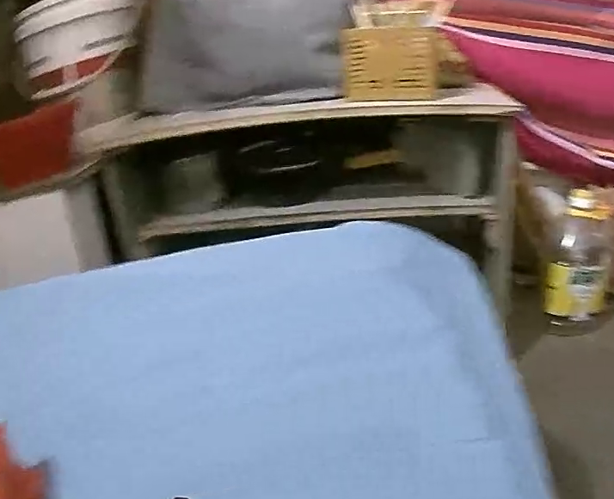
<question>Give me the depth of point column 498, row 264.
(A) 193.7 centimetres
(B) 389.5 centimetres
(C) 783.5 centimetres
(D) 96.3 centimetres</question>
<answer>D</answer>
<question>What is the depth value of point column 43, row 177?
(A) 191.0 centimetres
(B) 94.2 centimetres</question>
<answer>B</answer>
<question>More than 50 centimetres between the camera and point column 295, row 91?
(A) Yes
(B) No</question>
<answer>A</answer>
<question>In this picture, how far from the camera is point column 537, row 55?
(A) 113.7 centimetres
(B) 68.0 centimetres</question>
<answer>A</answer>
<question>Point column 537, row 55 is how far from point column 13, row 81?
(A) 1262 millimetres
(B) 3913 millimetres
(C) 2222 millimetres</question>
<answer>A</answer>
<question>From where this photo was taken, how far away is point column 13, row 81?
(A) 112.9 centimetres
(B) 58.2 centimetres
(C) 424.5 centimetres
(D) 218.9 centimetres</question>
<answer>A</answer>
